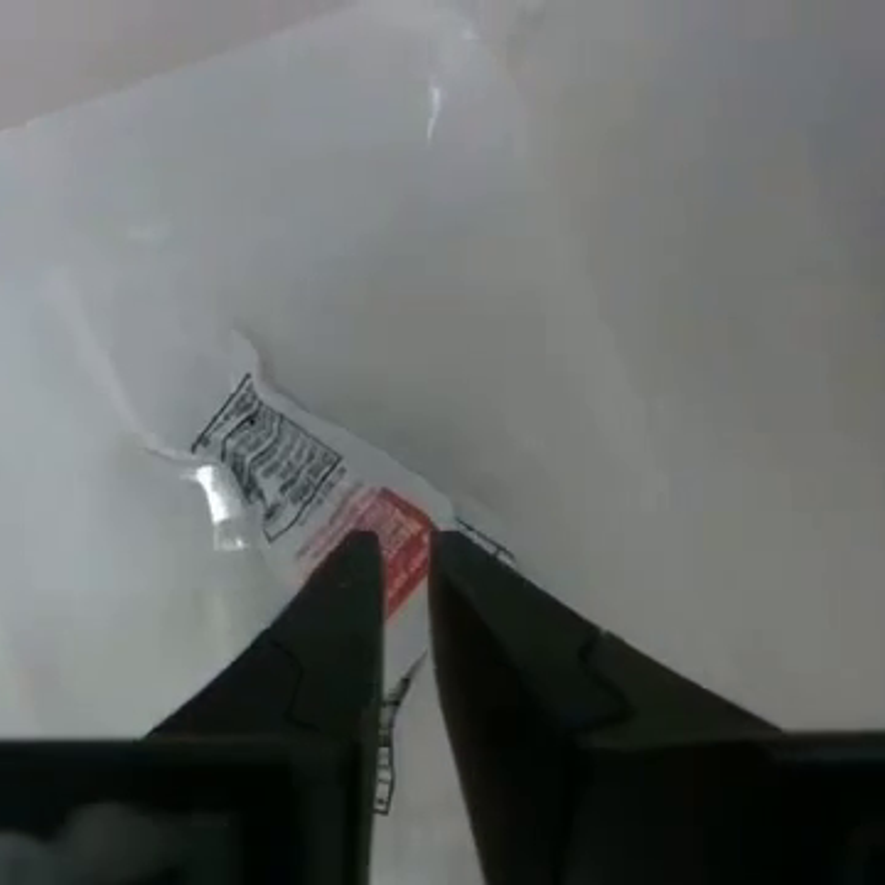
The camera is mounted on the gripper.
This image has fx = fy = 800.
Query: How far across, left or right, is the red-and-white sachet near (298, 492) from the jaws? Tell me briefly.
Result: Close to 0.019 m to the left.
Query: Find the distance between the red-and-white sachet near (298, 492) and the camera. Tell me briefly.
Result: It's 0.144 m away.
